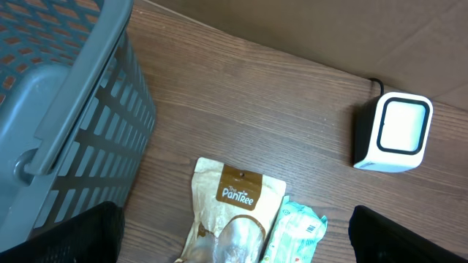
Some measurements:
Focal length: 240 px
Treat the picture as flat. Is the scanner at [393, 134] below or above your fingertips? The scanner at [393, 134] appears above the fingertips in the picture.
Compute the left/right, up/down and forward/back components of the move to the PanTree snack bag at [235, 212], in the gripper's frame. The gripper should go 0.002 metres right, 0.196 metres down and 0.200 metres forward.
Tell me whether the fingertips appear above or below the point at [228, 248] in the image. In the image, the fingertips are above the point at [228, 248].
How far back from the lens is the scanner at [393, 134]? 0.360 metres, roughly.
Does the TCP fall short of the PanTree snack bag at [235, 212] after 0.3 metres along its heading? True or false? False.
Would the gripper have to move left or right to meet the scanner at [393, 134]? The scanner at [393, 134]? right.
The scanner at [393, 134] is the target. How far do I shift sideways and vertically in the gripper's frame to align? Aligning the claw with the scanner at [393, 134] in the gripper frame takes 0.242 metres right and 0.090 metres down.
